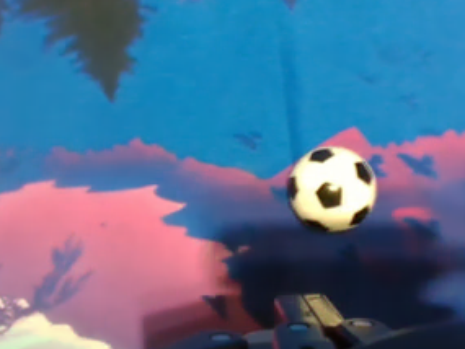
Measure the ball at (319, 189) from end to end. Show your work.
Physical size ≈ 3.5 cm
Edges: (287, 189), (376, 189)
Size in the image = 376 - 287 = 89 px
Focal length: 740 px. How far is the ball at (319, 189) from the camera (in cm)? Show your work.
Depth = focal length × physical size / size in the image = 740 × 3.5 / 89 = 29.1 cm
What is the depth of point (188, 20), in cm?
32.1
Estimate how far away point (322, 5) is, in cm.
31.9
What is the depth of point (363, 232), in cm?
32.5
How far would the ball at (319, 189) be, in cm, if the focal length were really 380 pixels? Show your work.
Depth = focal length × physical size / size in the image = 380 × 3.5 / 89 = 14.9 cm
